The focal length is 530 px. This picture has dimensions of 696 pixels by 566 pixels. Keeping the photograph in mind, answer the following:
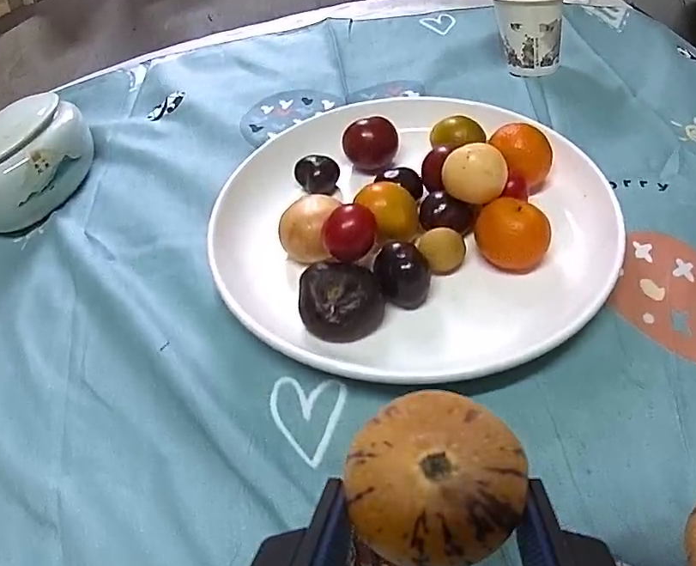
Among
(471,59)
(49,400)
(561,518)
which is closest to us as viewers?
(561,518)

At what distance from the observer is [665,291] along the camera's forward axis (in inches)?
11.19

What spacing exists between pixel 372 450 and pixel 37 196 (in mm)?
418

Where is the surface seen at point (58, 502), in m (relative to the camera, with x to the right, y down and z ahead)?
(-0.167, 0.113, 0.245)

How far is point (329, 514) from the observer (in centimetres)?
10.2

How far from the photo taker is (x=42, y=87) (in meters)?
1.007

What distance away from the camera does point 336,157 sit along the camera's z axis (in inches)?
15.31

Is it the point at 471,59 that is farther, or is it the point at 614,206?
the point at 471,59

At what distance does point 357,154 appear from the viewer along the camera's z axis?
0.366 metres

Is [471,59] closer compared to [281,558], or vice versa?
[281,558]

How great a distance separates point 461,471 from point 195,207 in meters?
0.336

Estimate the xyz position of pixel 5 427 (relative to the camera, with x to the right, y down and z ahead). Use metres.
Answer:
(-0.227, 0.082, 0.281)

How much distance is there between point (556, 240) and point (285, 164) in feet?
0.643

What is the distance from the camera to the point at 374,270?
0.291 metres

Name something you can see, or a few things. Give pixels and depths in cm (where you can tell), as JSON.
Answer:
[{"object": "orange-brown streaked fruit", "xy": [435, 476], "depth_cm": 9.9}, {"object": "pale lidded ceramic jar", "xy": [26, 160], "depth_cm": 38.0}, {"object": "teal patterned cloth", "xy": [89, 413], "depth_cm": 28.2}, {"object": "paper cup", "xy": [528, 29], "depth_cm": 43.7}, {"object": "white plate", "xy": [517, 335]}]

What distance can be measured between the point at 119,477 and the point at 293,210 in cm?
18.1

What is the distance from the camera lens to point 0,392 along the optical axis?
0.299 meters

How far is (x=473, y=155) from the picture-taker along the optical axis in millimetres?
291
